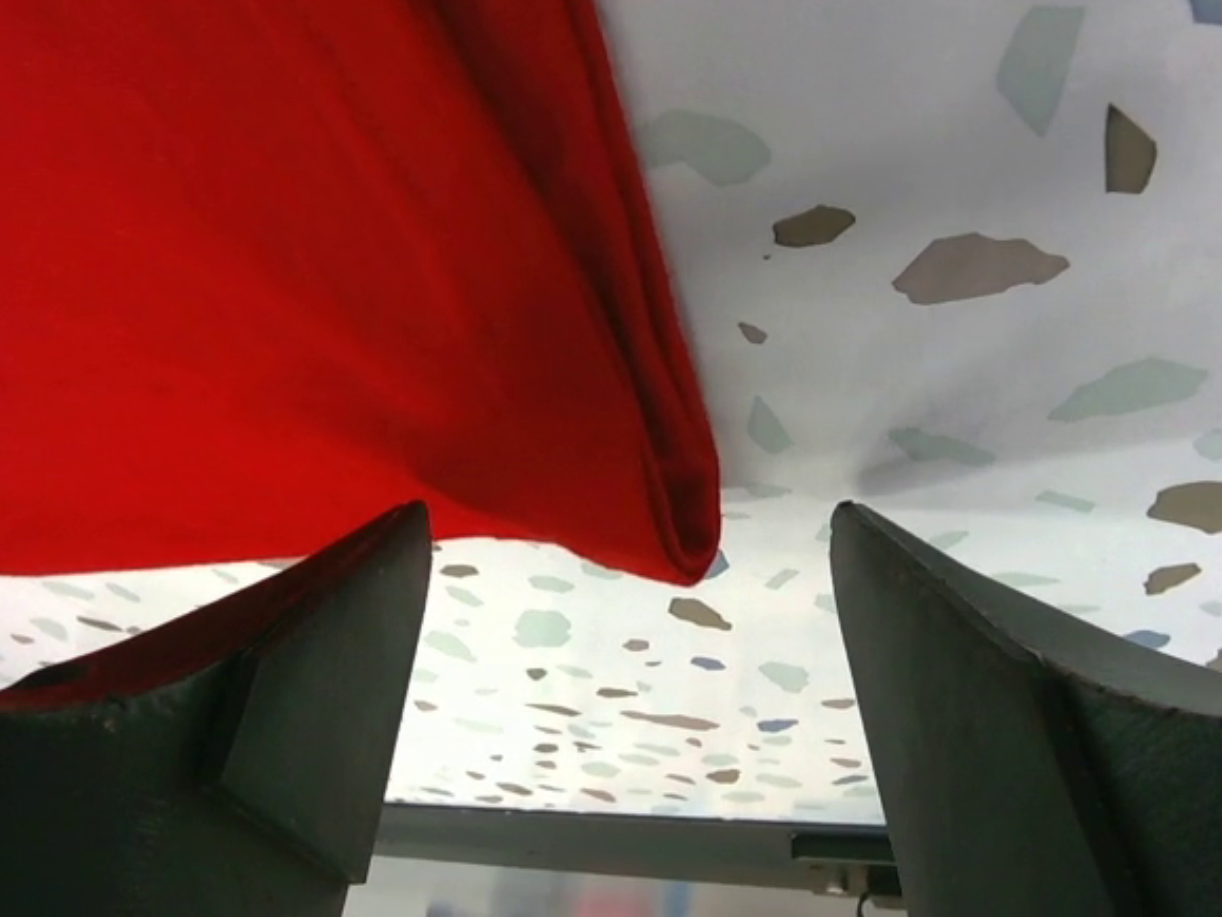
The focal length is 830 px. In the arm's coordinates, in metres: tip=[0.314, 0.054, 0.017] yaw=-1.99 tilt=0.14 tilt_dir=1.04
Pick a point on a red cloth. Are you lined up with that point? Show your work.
Red cloth: pixel (304, 254)
Where the gripper would land: (628, 523)
Gap right in the picture ≈ -0.047 m
Gap up in the picture ≈ 0.051 m
Picture right, in the arm's axes = (cos(yaw), sin(yaw)) = (cos(-1.99), sin(-1.99)) = (-0.407, -0.913)
Picture up, in the arm's axes = (-sin(yaw), cos(yaw)) = (0.913, -0.407)
Move = gap right · picture right + gap up · picture up = -0.047 · (-0.407, -0.913) + 0.051 · (0.913, -0.407) = (0.066, 0.022) m
Target = tip + move = (0.314, 0.054) + (0.066, 0.022) = (0.380, 0.076) m
Length of the move = √(0.066² + 0.022²) = 0.070 m
Lined up (within 0.02 m)? 0.070 ≥ 0.02, so no
